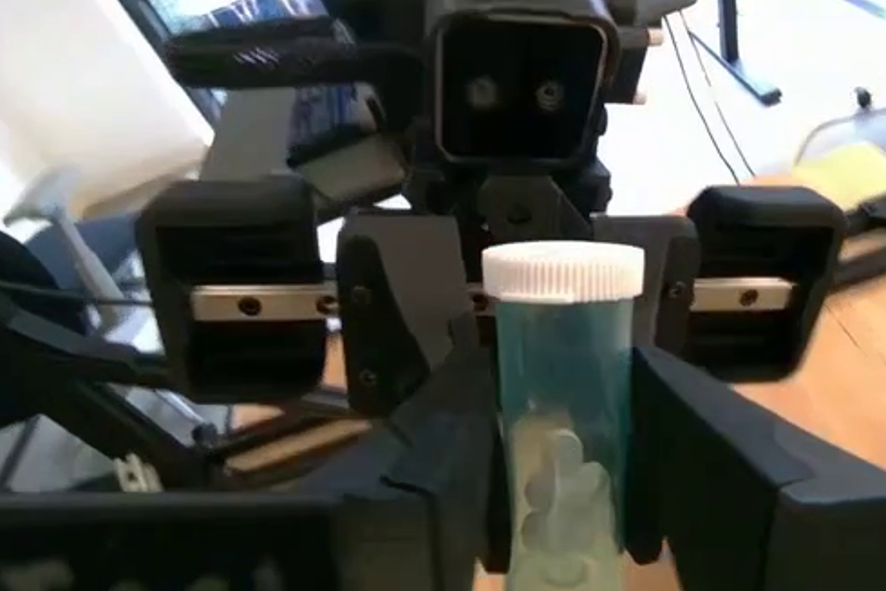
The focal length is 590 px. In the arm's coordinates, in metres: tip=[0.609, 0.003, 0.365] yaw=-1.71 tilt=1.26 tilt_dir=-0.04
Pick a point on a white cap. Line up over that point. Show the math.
White cap: at (561, 272)
Going straight down, the gripper lands at: (571, 368)
Offset right in the picture: about 0.005 m
Offset up in the picture: about -0.003 m
Picture right, in the arm's axes = (cos(yaw), sin(yaw)) = (cos(-1.71), sin(-1.71)) = (-0.139, -0.990)
Picture up, in the arm's axes = (-sin(yaw), cos(yaw)) = (0.990, -0.139)
Move = offset right * picture right + offset up * picture up = 0.005 * (-0.139, -0.990) + (-0.003) * (0.990, -0.139) = (-0.004, -0.005) m
Target = tip + move = (0.609, 0.003) + (-0.004, -0.005) = (0.605, -0.002) m
Length of the move = sqrt((-0.004)^2 + (-0.005)^2) = 0.006 m
Lined up before moving (within 0.02 m)? 0.006 < 0.02, so yes
